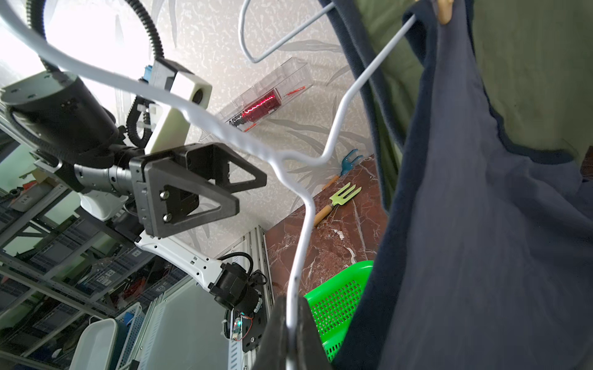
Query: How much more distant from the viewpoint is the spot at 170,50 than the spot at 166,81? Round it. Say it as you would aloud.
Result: Thirty-eight centimetres.
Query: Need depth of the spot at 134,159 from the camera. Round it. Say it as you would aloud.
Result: Nineteen centimetres.
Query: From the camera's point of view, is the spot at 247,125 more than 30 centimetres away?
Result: Yes.
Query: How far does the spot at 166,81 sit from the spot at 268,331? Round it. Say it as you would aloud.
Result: Twenty-one centimetres.
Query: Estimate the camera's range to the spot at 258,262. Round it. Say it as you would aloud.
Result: Sixty-nine centimetres.
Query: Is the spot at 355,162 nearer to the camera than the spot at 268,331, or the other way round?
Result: The spot at 268,331.
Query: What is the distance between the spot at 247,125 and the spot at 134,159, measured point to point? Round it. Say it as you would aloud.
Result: Forty-six centimetres.
